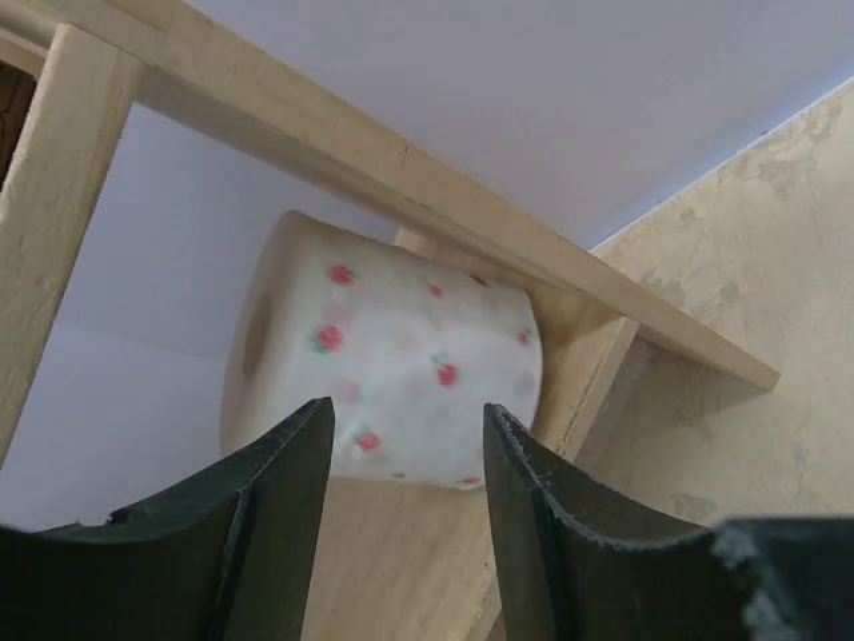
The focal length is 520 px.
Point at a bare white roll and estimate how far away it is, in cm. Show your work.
Position in the image: (414, 341)
Opposite edges: (360, 477), (413, 253)
Size in pixels = sqrt((413 - 360)**2 + (477 - 253)**2) = 230 px
True size ~ 9.9 cm
Depth = focal length * true size / size in pixels = 520 * 9.9 / 230 = 22.4 cm
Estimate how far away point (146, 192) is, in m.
0.410
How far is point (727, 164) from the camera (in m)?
0.433
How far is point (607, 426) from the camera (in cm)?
45.4
